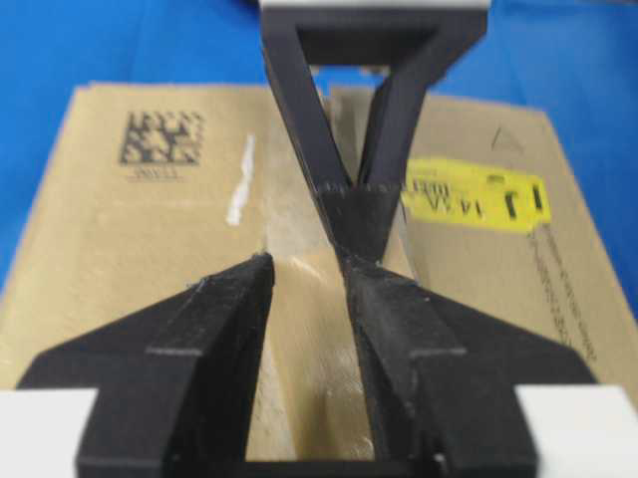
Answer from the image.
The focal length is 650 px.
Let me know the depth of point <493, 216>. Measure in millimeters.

Somewhere near 242 mm.

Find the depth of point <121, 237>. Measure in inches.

I'd estimate 8.7 in.

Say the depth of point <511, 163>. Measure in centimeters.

Roughly 26.4 cm.

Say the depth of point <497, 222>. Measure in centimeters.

About 24.0 cm.

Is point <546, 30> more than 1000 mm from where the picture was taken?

Nope.

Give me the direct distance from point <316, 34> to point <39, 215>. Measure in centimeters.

Close to 11.5 cm.

